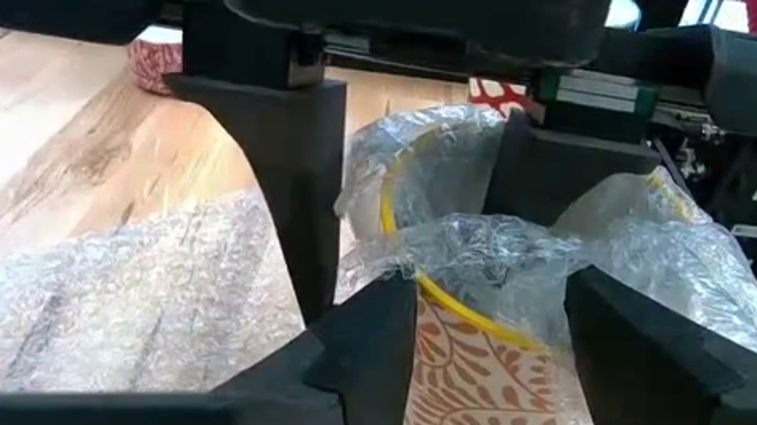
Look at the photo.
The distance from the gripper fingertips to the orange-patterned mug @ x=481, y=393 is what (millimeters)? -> The orange-patterned mug @ x=481, y=393 lies roughly 24 millimeters from the fingertips.
